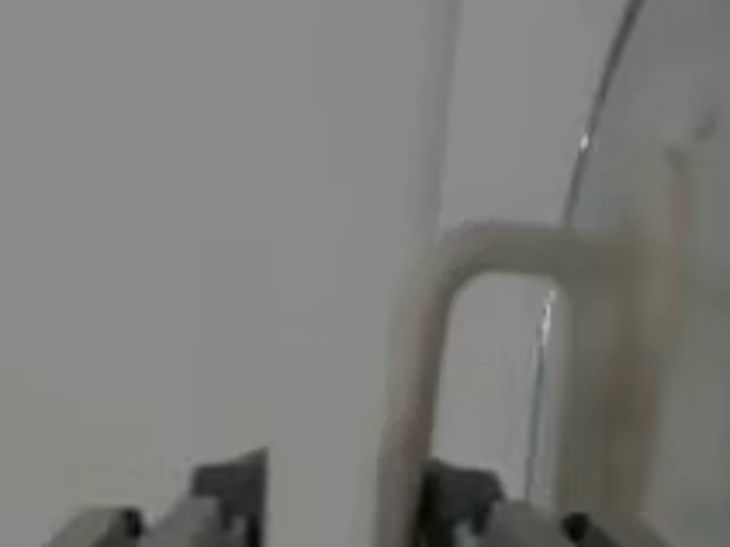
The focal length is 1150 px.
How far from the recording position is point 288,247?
54.6cm

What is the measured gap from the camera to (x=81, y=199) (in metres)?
0.531

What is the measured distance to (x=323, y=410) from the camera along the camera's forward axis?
55.2 cm

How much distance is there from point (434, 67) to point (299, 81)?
0.066 meters

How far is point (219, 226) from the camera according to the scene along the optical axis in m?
0.541

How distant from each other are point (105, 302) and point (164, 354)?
0.037 metres

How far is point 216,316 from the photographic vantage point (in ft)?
1.784

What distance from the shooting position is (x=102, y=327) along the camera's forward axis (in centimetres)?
53.6

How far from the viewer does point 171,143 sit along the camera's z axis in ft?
1.758

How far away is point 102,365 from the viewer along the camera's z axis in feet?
1.761

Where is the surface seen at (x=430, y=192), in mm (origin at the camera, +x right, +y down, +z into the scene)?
(31, -40, 560)

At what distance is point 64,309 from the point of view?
53.3 centimetres

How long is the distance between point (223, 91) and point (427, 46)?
0.101 meters

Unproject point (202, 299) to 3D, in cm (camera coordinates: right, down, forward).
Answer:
(-7.9, 1.2, 54.2)

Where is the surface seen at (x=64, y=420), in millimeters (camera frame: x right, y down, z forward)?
(-143, 69, 534)
